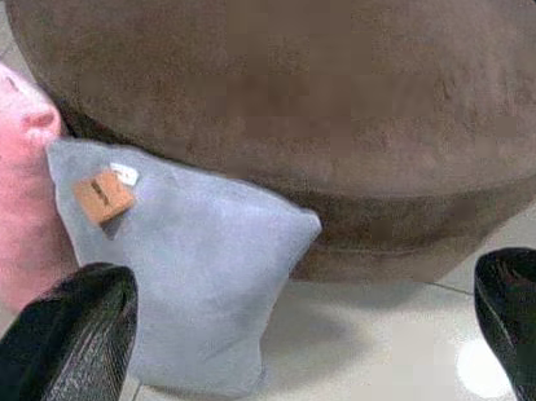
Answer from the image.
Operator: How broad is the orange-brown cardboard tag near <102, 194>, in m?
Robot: 0.042m.
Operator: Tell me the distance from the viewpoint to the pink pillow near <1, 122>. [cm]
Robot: 60.9cm.
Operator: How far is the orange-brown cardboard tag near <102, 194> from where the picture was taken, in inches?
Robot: 19.5in.
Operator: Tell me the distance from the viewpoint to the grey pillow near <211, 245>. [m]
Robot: 0.493m.
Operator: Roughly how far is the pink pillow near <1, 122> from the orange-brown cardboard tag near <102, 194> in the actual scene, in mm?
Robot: 212mm.
